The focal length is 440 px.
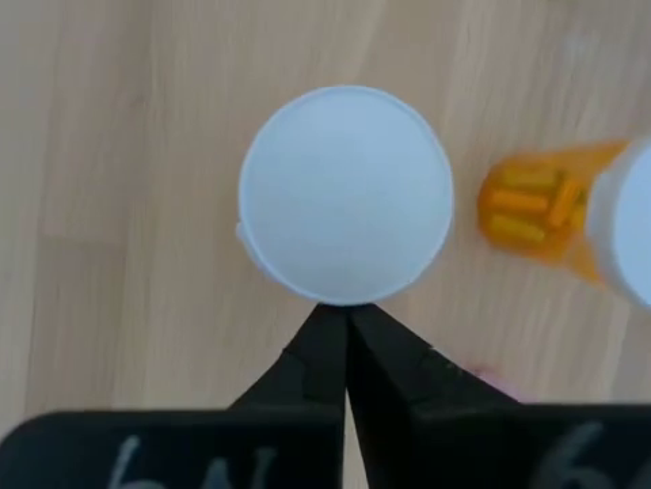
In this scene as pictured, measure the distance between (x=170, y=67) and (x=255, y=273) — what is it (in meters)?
0.07

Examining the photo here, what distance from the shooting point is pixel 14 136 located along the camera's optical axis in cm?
17.5

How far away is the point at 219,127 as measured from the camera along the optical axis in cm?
14.7

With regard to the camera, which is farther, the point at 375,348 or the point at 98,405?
the point at 98,405

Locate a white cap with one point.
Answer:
(345,190)

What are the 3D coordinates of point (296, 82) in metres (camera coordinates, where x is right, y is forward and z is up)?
(-0.010, 0.149, 0.055)

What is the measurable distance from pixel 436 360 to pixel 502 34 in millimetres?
134

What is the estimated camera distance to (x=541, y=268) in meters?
0.17

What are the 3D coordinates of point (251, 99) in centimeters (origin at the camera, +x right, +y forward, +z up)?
(-2.5, 14.8, 4.9)

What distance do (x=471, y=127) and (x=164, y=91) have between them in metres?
0.11

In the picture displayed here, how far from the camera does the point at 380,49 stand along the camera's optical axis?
0.15m

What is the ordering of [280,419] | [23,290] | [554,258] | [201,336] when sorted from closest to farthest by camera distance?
[280,419] < [554,258] < [201,336] < [23,290]

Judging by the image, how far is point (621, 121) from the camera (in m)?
0.17

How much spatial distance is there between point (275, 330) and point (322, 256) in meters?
0.07

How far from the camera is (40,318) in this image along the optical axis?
186 millimetres

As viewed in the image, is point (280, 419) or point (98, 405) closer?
point (280, 419)

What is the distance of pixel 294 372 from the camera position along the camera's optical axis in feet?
0.22

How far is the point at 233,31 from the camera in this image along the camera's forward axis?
0.472 ft
